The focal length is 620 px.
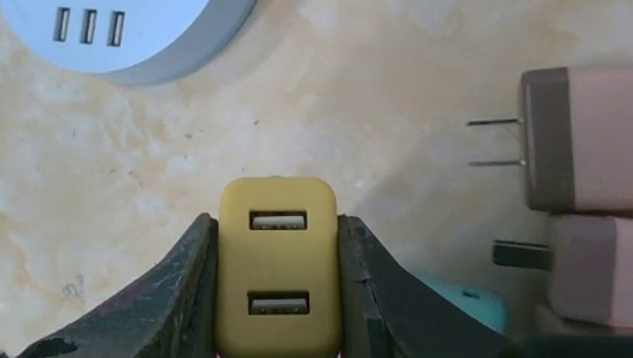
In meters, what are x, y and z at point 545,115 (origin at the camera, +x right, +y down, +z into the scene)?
(0.065, -0.018, 0.174)

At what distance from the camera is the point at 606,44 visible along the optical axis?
19.3 cm

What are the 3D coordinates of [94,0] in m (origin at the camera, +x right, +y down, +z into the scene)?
(-0.080, -0.064, 0.216)

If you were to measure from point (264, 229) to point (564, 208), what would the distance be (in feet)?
0.303

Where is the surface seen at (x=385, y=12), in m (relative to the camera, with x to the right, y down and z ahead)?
(0.024, -0.059, 0.214)

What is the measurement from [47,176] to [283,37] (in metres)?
0.118

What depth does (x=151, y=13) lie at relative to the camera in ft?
0.685

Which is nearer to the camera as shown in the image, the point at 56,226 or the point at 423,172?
the point at 423,172

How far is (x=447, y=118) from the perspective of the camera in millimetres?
208

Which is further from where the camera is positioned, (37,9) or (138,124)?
(138,124)

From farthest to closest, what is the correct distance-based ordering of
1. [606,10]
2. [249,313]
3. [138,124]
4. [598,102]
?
[138,124] > [606,10] > [598,102] > [249,313]

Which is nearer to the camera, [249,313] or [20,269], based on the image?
[249,313]

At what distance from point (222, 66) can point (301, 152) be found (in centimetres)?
4.6

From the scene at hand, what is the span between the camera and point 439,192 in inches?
8.25

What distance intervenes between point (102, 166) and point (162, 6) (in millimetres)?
77

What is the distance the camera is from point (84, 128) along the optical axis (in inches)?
9.91

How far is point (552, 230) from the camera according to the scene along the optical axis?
173 mm

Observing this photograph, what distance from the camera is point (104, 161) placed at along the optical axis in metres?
0.249

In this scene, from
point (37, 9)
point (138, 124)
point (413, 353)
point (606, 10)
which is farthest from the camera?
point (138, 124)

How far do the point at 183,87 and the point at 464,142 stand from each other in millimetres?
109

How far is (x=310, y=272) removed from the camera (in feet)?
0.412

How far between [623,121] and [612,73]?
0.54 inches

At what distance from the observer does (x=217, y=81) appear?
233mm
